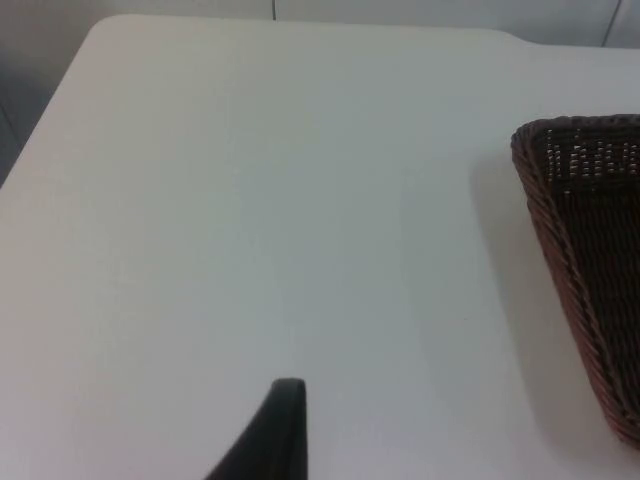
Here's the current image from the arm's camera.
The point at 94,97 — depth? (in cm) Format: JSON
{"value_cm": 64}
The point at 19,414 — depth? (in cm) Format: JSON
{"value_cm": 42}
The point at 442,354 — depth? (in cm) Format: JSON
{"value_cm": 45}
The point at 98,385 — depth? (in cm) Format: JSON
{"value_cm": 43}
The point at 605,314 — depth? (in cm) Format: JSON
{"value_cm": 46}
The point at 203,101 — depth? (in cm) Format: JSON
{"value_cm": 64}
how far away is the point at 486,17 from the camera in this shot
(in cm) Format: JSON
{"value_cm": 73}
